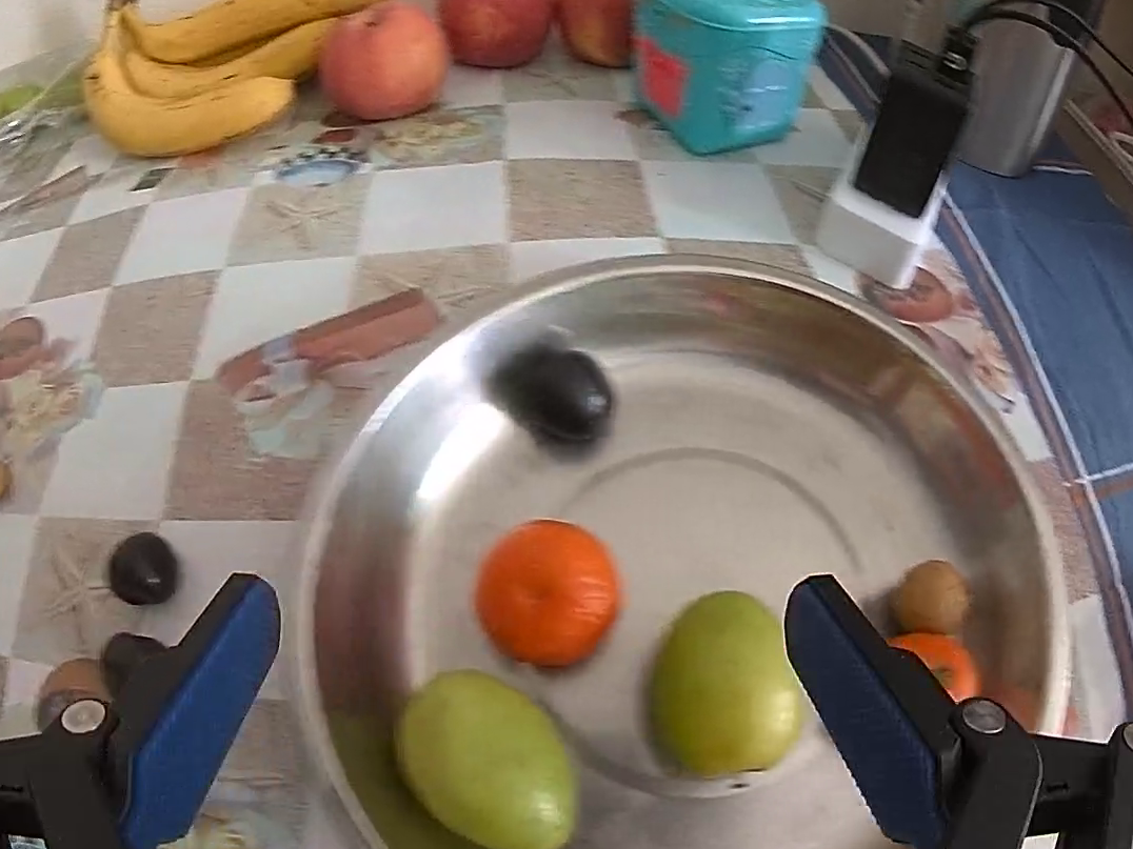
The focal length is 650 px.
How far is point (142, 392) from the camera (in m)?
0.238
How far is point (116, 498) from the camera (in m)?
0.212
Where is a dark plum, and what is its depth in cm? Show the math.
Pixel: (558, 395)
Edge pixels: (518, 353), (601, 436)
Apparent size = sqrt((601 - 518)**2 + (436 - 353)**2) = 117 px
True size ~ 4.0 cm
Distance from the camera = focal length * true size / apparent size = 650 * 4.0 / 117 = 22.2 cm
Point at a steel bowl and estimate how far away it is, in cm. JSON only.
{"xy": [812, 467], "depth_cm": 20.8}
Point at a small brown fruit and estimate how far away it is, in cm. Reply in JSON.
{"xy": [932, 597], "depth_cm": 15.9}
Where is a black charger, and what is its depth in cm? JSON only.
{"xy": [911, 142], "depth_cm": 21.2}
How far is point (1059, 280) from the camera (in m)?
0.259
